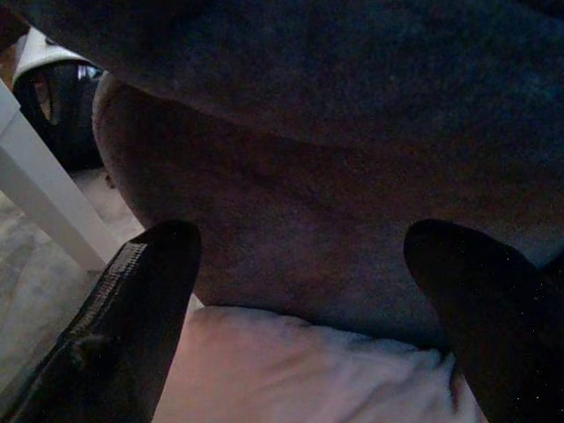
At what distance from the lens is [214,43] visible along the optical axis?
0.062m

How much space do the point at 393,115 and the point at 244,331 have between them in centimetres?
17.8

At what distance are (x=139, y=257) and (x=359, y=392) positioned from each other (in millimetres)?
181

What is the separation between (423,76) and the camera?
0.064 m

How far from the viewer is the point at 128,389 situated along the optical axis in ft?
0.201

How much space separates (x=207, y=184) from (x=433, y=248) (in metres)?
0.081

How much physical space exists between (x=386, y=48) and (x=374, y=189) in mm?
72

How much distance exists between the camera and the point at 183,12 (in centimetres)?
6.1

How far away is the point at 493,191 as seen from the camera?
4.54 inches

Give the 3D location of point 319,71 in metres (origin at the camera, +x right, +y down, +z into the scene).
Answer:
(0.006, -0.024, 0.063)

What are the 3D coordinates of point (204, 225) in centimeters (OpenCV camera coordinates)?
(-3.4, 0.7, 15.3)

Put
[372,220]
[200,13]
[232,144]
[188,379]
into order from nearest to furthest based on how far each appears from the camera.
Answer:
[200,13] < [232,144] < [372,220] < [188,379]

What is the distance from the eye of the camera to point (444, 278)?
0.273 ft

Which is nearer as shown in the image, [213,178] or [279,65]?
[279,65]

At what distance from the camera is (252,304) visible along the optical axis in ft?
0.742

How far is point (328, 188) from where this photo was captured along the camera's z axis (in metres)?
0.132

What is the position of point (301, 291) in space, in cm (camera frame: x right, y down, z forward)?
(1.1, 4.7, 20.5)

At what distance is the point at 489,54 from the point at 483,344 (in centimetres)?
5.5

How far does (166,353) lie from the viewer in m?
0.076

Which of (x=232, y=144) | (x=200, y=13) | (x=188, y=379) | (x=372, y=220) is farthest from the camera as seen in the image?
(x=188, y=379)

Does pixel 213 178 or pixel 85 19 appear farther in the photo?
pixel 213 178

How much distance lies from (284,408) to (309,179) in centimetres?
14.1

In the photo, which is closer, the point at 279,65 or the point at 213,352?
the point at 279,65
